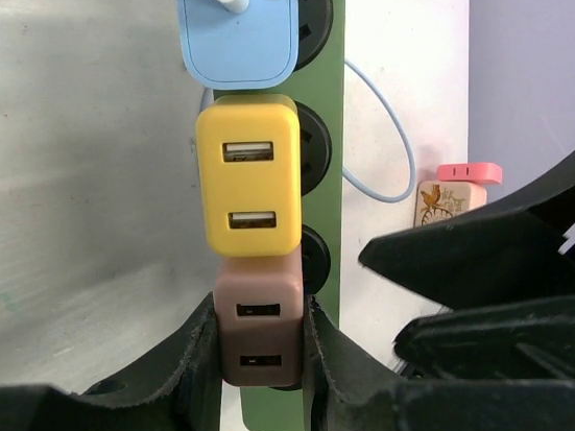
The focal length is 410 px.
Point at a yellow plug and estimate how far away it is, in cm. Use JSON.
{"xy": [248, 154], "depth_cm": 10.2}
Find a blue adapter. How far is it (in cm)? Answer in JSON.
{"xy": [237, 22], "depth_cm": 9.2}
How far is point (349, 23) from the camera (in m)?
0.299
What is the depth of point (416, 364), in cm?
12.9
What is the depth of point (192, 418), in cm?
7.4
